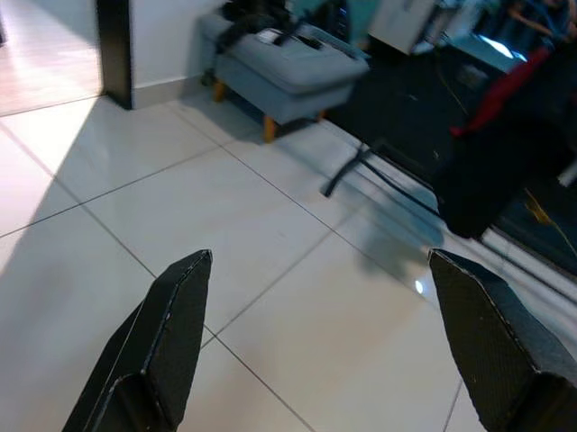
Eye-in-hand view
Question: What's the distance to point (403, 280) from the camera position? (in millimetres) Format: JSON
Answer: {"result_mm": 1180}

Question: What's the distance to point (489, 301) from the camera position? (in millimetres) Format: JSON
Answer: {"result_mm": 79}

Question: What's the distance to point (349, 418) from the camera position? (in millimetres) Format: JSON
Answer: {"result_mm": 840}

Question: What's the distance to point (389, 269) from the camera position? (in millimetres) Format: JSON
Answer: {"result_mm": 1196}

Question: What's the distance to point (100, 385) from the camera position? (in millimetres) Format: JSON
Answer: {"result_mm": 65}

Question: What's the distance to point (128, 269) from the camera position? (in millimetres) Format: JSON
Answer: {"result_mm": 955}

